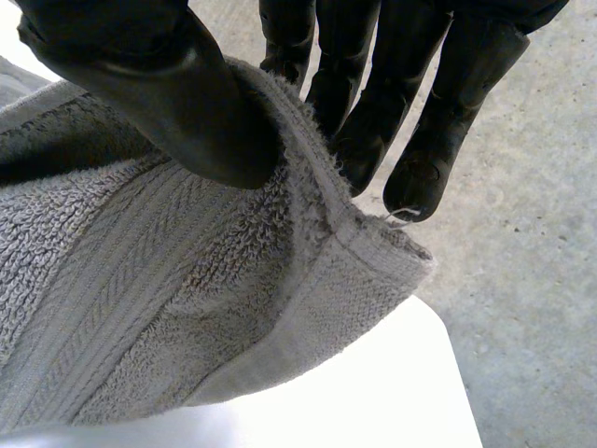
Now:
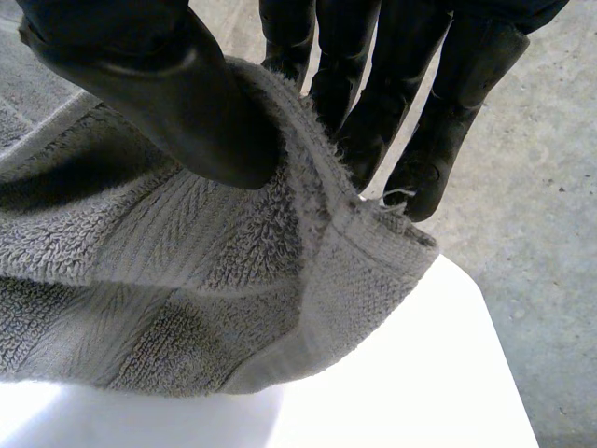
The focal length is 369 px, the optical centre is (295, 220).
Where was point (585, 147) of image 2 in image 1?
[535, 191]
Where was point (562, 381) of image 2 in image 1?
[527, 414]
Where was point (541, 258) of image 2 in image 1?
[501, 294]
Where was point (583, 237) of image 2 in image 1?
[538, 275]
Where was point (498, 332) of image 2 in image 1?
[464, 367]
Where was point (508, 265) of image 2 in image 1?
[471, 301]
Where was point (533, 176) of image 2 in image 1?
[490, 217]
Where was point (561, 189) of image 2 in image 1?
[516, 229]
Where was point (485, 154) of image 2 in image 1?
[446, 196]
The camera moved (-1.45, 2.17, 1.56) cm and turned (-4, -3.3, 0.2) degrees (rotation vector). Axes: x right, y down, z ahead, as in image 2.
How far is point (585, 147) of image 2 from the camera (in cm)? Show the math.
Same point in image 1: (535, 191)
Lens distortion: small
Without the rotation = (535, 191) rotated by (4, 3.3, -0.2) degrees = (568, 162)
Parallax in x = 568 - 585 = -17 px
Pixels from centre = 568 - 295 = 273 px
Depth = (focal length · move right - pixels from centre · move ahead) / parallax = (369 · (-1.45) - 273 · 1.56) / (-17) = (-535.05 - 425.88) / (-17) = -960.93 / (-17) = 56.5 cm
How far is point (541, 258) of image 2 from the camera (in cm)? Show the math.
Same point in image 1: (501, 294)
Lens distortion: small
Without the rotation = (501, 294) rotated by (4, 3.3, -0.2) degrees = (527, 269)
Parallax in x = 527 - 541 = -14 px
Pixels from centre = 527 - 295 = 232 px
Depth = (focal length · move right - pixels from centre · move ahead) / parallax = (369 · (-1.45) - 232 · 1.56) / (-14) = (-535.05 - 361.92) / (-14) = -896.97 / (-14) = 64.1 cm
